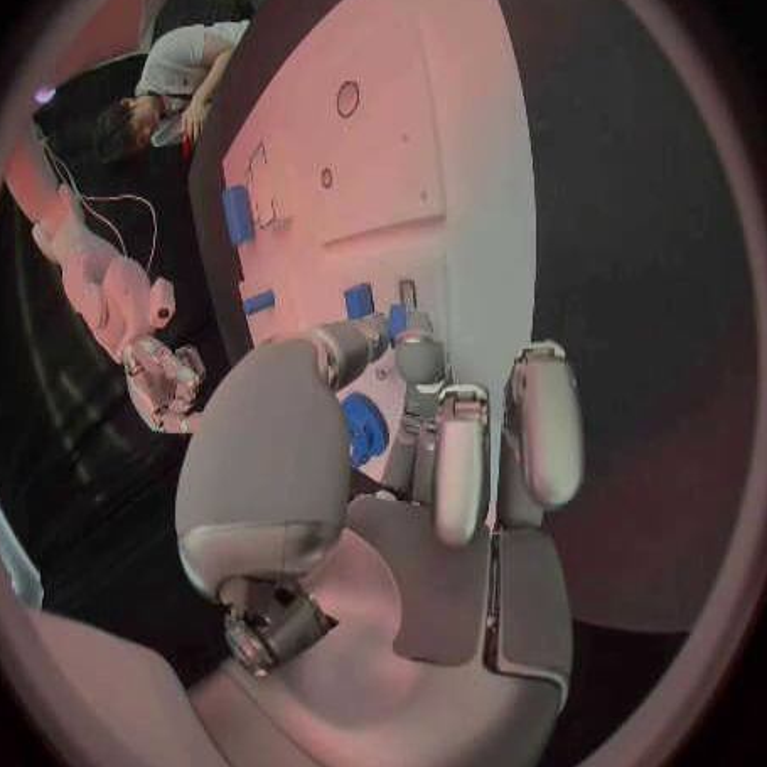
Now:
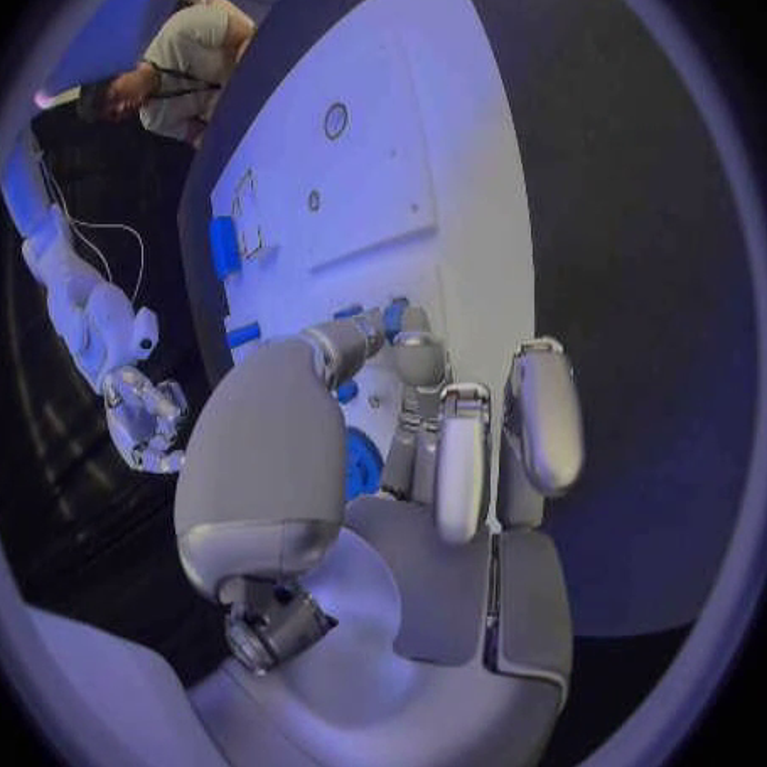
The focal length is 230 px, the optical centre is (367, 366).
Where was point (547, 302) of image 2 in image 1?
[547, 301]
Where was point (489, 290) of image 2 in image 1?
[492, 283]
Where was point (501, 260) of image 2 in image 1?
[506, 255]
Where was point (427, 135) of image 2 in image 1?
[439, 122]
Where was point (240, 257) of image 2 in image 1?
[253, 226]
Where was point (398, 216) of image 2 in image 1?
[408, 202]
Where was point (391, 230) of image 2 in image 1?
[401, 215]
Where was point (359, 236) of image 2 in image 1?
[370, 218]
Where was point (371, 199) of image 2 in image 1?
[382, 183]
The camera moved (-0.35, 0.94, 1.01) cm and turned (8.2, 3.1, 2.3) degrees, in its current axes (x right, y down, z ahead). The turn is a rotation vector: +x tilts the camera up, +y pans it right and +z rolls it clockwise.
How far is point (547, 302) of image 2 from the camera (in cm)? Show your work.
Same point in image 1: (547, 301)
Lens distortion: too large to triangulate
Estimated depth ≈ 9.4 cm
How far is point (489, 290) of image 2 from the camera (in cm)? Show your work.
Same point in image 1: (492, 283)
Lens distortion: too large to triangulate
Estimated depth ≈ 10.9 cm
